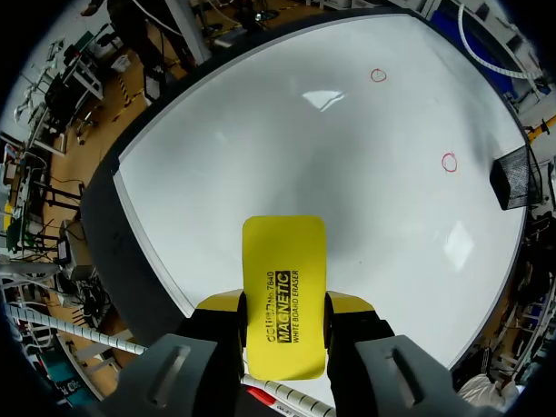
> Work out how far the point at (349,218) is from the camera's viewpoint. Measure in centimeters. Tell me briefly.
17.2cm.
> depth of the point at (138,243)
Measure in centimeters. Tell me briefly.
I'd estimate 18.9cm.
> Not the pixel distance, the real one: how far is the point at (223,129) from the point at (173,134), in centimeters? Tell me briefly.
roughly 7.1cm
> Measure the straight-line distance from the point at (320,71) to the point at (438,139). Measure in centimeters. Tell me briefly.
roughly 18.4cm
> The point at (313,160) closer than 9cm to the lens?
no
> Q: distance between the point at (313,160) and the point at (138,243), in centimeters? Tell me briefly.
Roughly 22.7cm in a straight line.
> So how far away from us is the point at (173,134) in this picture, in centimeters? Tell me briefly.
About 20.3cm from the camera.
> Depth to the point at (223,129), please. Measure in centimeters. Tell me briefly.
I'd estimate 19.7cm.
